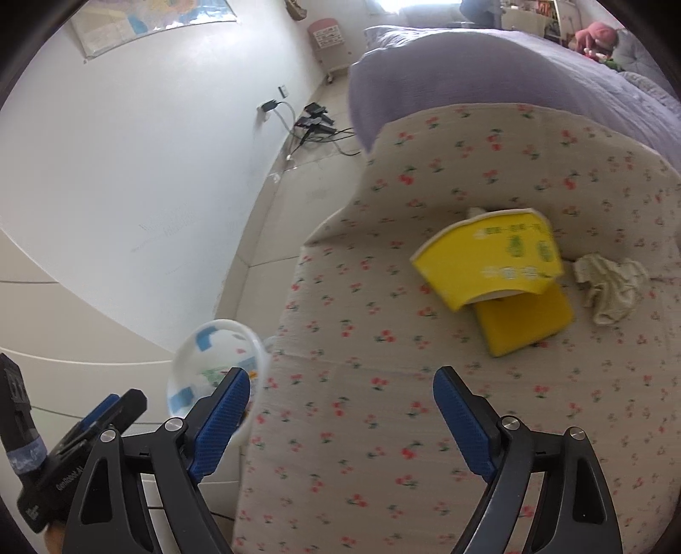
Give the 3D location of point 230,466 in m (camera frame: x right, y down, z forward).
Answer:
(-0.271, 0.402, 0.498)

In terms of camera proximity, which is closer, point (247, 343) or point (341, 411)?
point (341, 411)

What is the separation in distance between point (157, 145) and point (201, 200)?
229 millimetres

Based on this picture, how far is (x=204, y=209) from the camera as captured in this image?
2.223ft

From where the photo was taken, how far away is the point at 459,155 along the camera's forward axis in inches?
7.02

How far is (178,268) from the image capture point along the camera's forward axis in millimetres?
586

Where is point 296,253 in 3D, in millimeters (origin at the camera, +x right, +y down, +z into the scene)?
(-147, -146, 817)

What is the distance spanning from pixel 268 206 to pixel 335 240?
80.4 centimetres

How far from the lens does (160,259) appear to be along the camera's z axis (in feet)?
1.736

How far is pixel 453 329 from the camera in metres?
0.227

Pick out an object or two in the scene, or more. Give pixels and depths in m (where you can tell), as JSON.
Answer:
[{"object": "flattened yellow paper cup", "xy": [490, 260], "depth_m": 0.166}, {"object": "cherry-print cloth", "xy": [383, 426], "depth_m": 0.207}, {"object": "crumpled pale tissue", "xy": [609, 286]}]

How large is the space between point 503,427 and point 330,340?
20.9 cm

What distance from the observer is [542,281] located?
148 millimetres

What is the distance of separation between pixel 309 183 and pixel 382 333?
92.7cm

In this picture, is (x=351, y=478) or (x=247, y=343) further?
(x=247, y=343)

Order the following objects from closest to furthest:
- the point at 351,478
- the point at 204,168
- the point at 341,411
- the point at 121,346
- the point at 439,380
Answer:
the point at 439,380 < the point at 351,478 < the point at 341,411 < the point at 121,346 < the point at 204,168

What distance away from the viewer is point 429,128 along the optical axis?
18.1cm

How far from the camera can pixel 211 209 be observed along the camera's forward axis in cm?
70.7
